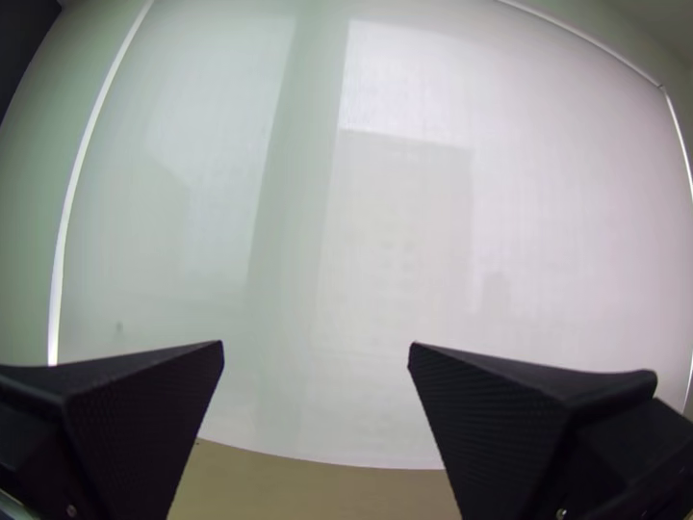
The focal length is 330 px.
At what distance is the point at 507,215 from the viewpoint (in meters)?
0.609

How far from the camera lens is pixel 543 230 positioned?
61.0cm

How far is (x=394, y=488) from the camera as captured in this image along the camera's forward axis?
44.1 centimetres

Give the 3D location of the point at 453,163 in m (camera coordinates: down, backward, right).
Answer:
(-0.190, -0.616, 0.214)

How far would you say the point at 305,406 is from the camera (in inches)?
21.34

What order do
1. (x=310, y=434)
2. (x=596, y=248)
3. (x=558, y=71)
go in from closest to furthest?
1. (x=310, y=434)
2. (x=596, y=248)
3. (x=558, y=71)

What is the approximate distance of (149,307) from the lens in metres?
0.551

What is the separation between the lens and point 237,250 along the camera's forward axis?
573 millimetres

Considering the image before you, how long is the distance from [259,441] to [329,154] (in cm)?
55.0

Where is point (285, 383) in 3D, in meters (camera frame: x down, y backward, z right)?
(0.216, -0.546, -0.104)

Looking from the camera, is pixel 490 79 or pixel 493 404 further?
pixel 490 79

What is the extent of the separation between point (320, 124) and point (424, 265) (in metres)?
0.333

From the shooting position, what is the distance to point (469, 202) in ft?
1.993

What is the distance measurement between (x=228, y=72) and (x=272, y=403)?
0.692 meters

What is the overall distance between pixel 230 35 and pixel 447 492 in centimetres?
105.1

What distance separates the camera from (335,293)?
0.572 meters

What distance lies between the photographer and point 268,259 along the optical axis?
1.883ft

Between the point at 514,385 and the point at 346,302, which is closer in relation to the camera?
the point at 514,385

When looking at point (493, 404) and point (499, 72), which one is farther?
point (499, 72)

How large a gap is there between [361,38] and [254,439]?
876mm

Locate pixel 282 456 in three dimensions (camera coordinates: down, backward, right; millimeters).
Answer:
(351, -509, -107)

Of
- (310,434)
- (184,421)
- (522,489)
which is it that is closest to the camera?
(522,489)

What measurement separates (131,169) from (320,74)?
0.455 meters
